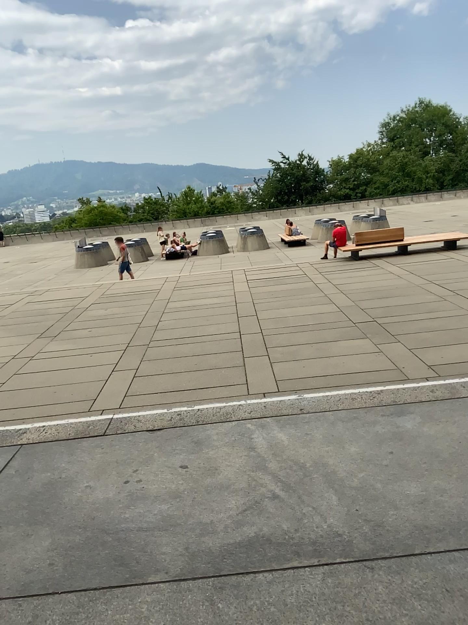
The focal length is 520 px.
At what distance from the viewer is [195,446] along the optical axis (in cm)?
306

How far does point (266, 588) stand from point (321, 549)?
0.30 meters

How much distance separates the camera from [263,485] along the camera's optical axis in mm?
2568

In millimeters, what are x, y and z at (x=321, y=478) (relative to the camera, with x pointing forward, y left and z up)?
(2574, -431, -833)

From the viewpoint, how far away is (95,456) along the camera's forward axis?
3.04 m

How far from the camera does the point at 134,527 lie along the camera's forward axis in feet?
7.68

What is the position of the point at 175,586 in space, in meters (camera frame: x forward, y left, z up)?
(1.96, 0.23, -1.04)

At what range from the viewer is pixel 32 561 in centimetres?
218

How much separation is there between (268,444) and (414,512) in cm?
96

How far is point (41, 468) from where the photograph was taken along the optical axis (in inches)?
117

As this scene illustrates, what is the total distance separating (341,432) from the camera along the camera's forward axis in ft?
9.98

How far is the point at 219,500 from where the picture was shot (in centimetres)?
248

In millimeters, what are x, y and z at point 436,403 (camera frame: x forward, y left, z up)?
(3367, -1309, -598)

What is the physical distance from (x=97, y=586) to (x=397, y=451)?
5.30ft

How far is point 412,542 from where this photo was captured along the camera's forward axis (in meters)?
2.06
